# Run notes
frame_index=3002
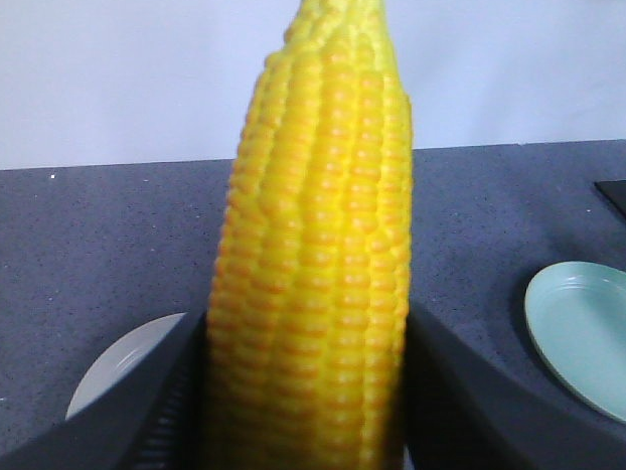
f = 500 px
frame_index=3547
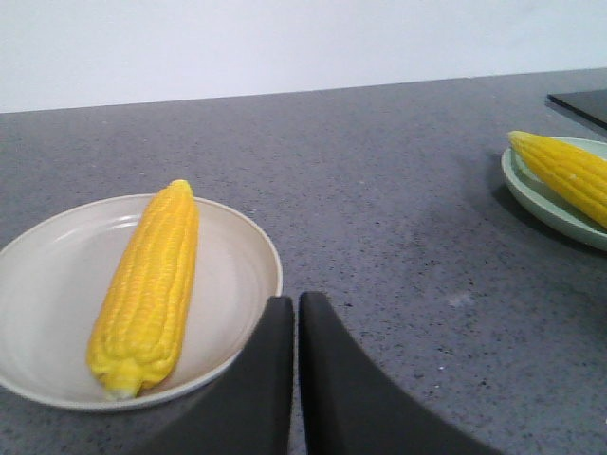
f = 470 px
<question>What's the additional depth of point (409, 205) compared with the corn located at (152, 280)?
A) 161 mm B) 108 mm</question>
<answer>A</answer>
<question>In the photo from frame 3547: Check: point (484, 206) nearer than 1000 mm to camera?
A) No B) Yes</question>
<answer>B</answer>
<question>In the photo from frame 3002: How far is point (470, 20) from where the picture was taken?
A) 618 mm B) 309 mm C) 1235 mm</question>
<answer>A</answer>
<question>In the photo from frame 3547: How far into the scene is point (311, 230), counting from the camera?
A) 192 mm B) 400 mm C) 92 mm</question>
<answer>B</answer>
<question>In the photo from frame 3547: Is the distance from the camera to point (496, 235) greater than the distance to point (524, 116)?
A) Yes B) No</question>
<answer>B</answer>
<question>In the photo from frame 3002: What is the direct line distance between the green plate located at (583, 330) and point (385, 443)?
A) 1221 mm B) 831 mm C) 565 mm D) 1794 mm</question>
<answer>C</answer>
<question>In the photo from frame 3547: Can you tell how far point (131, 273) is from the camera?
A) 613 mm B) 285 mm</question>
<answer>B</answer>
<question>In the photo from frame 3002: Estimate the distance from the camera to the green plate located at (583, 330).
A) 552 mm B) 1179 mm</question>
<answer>A</answer>
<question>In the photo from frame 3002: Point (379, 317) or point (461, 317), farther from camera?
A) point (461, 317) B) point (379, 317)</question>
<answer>A</answer>
